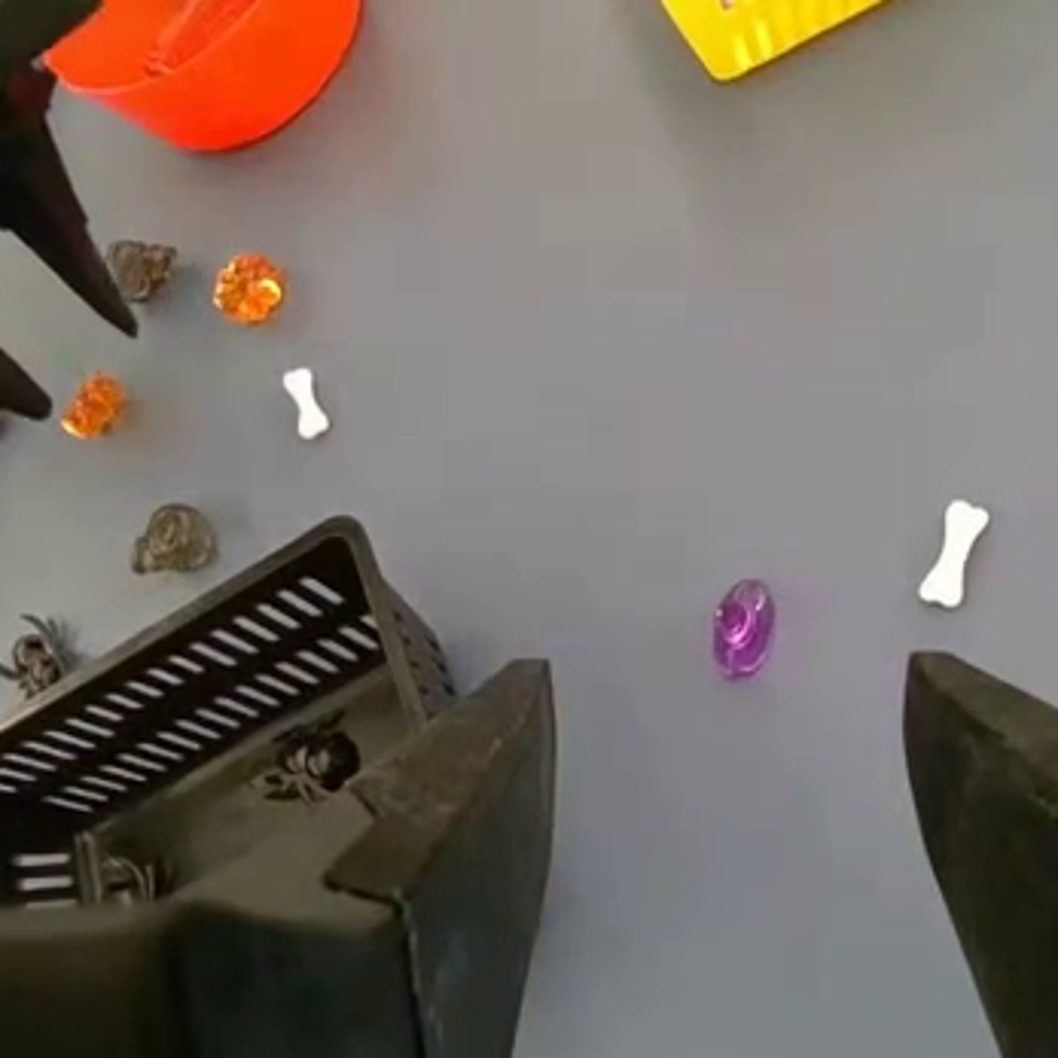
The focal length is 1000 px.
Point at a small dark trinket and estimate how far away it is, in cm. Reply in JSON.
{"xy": [181, 538], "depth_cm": 30.7}
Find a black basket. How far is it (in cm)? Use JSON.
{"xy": [303, 644], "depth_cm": 26.0}
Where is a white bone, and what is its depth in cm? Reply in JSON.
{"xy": [965, 519], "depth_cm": 23.3}
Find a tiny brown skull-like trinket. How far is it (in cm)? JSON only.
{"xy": [138, 260], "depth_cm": 35.5}
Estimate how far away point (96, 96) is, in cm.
33.9
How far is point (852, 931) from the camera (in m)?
0.218
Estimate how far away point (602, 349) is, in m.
0.288
